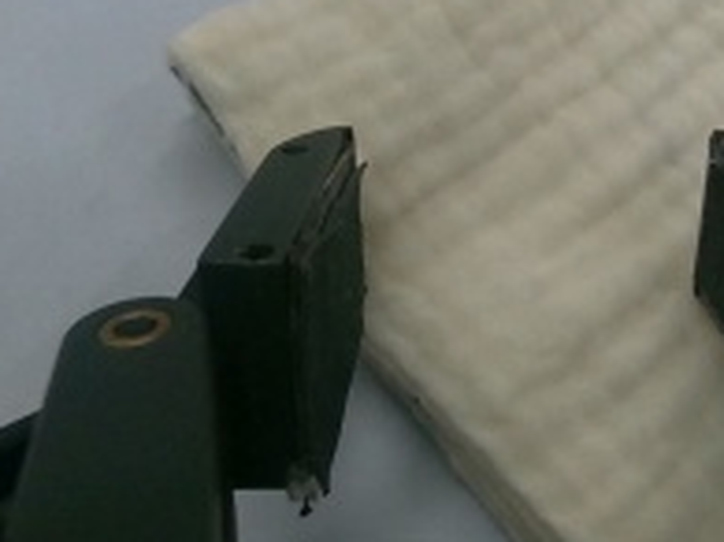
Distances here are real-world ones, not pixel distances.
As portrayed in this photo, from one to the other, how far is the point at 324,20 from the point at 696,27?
0.06 metres

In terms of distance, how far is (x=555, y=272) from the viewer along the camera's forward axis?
0.10 meters

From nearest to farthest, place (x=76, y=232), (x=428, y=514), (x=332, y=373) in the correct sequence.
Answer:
(x=332, y=373)
(x=428, y=514)
(x=76, y=232)

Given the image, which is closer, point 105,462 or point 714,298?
point 105,462

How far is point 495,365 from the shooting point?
0.328 ft

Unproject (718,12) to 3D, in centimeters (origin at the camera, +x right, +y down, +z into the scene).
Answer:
(6.1, -4.4, 12.8)

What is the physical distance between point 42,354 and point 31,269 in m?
0.01

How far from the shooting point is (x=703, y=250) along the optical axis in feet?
0.32

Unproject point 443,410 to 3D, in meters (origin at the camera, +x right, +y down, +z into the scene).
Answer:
(0.010, 0.017, 0.100)

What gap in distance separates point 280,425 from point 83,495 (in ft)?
0.08

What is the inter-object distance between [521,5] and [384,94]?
0.03 metres

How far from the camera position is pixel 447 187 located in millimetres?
113

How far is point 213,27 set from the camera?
4.68 inches

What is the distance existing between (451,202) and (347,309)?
0.03 metres

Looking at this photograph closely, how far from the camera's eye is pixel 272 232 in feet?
0.26

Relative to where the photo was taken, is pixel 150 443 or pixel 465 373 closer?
pixel 150 443

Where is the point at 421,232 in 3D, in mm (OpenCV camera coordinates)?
(8, -5, 110)

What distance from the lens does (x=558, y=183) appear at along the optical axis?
0.366ft

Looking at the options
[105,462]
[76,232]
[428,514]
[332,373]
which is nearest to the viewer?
[105,462]

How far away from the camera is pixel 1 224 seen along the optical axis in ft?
0.42

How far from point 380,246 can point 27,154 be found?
0.204 feet

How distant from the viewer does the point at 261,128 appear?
114 millimetres

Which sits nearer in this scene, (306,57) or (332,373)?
(332,373)
